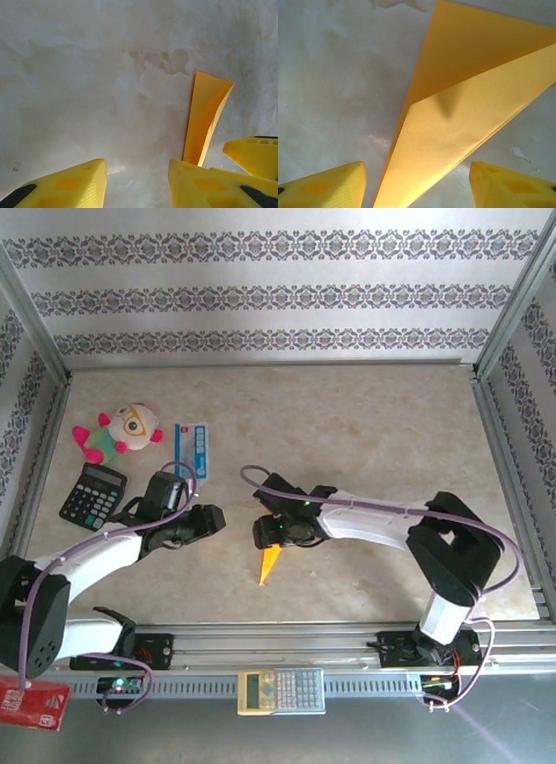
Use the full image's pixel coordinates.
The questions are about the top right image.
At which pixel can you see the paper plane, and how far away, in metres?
(460, 108), 0.105 metres

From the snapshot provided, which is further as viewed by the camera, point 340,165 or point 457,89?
point 340,165

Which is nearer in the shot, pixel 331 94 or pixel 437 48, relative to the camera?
pixel 437 48

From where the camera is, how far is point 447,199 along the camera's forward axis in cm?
12.1

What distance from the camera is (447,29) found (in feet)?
0.337

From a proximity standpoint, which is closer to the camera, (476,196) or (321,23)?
(476,196)

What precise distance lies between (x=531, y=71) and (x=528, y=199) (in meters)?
0.069

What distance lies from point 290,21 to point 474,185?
0.170 meters

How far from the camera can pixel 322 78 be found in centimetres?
13.0

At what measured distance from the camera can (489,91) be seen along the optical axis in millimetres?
101

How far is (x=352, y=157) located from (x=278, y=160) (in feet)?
0.260

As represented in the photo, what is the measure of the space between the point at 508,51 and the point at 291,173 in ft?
0.650

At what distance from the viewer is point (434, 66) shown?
0.354 feet

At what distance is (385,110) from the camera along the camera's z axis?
122mm

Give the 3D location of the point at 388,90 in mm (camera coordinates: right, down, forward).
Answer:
(-20, -11, 119)

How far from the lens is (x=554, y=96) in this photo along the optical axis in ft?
0.315

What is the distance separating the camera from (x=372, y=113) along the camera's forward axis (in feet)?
0.408

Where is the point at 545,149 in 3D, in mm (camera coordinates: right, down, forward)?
(77, 26, 101)
